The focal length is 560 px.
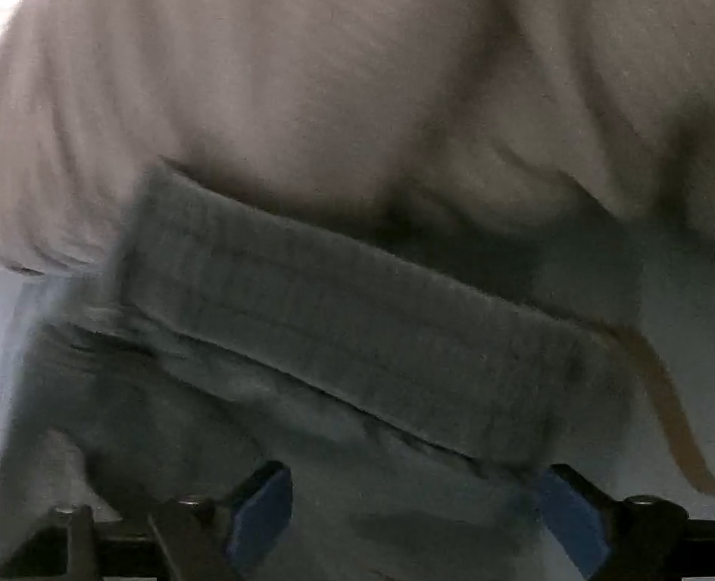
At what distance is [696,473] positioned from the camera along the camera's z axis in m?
0.19

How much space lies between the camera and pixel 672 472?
194 mm

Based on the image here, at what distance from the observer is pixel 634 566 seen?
6.5 cm

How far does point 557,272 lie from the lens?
23.6 centimetres

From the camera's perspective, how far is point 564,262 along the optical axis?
0.23 m

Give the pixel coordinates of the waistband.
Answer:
(348, 332)
